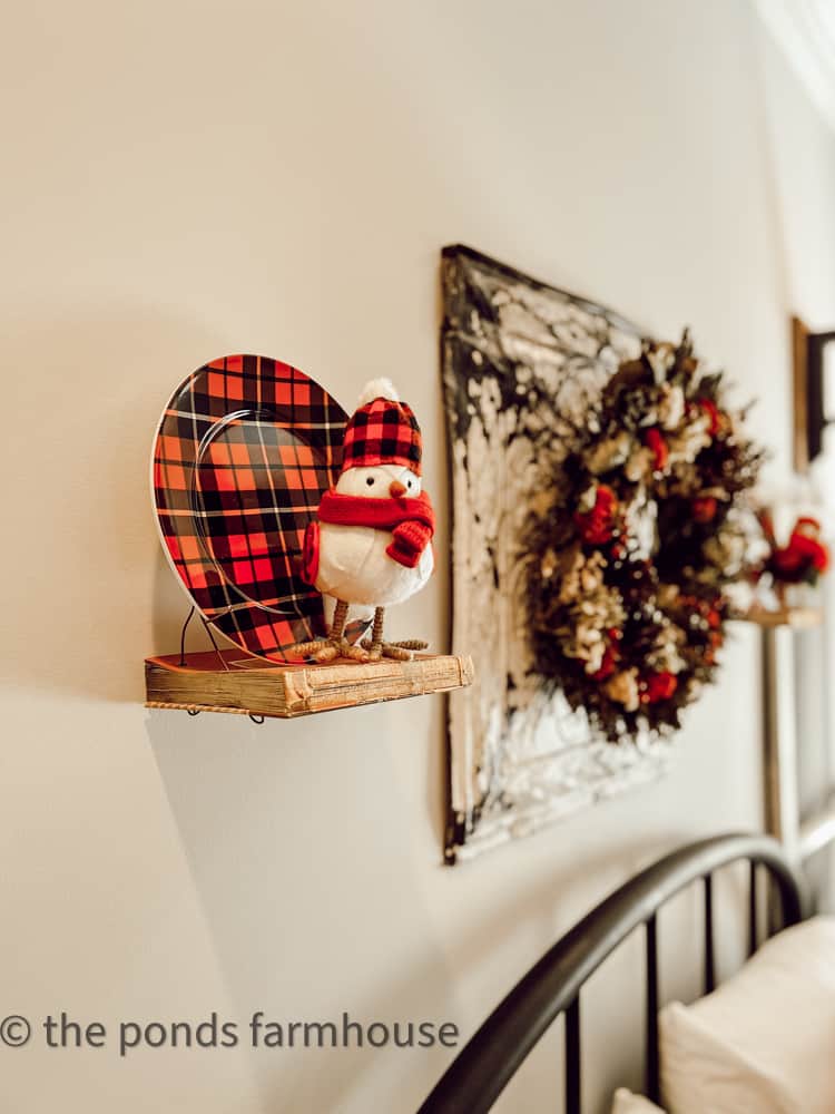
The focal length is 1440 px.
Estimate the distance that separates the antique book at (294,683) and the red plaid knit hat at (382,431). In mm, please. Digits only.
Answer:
200
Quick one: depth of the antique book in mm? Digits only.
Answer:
967
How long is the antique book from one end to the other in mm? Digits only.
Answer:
230
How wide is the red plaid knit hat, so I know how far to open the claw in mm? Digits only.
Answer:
54
